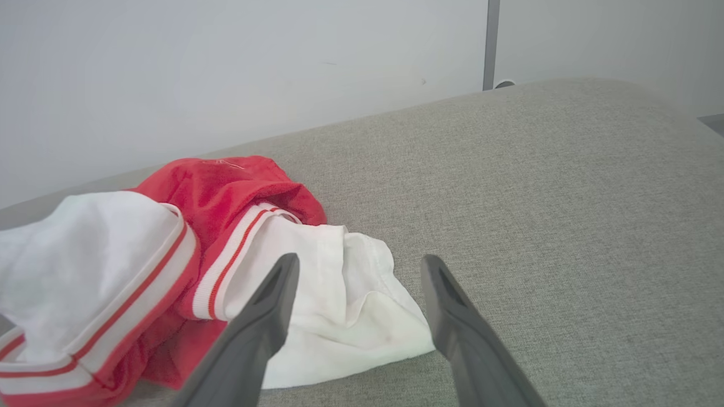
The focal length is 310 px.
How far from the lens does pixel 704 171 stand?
0.224m

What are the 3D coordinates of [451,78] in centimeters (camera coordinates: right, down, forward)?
(15.0, -20.8, 52.2)

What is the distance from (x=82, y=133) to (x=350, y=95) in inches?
19.48

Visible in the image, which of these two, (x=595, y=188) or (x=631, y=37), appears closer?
(x=595, y=188)

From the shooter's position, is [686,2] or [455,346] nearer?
[455,346]

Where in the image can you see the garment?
[225, 185]

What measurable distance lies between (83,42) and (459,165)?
577mm

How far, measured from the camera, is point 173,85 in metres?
0.503

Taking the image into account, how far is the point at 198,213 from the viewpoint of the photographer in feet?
0.666

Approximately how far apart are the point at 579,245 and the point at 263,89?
492 millimetres

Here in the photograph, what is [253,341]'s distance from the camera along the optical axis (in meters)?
0.073

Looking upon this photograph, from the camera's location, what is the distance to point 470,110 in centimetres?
33.9

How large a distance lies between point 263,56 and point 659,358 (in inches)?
21.41

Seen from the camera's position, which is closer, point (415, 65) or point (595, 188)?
point (595, 188)

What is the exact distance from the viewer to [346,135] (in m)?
0.349

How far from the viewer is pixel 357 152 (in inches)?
12.39

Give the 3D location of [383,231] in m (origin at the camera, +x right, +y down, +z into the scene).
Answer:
(0.016, 0.021, 0.230)

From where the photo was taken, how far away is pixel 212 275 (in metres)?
0.176
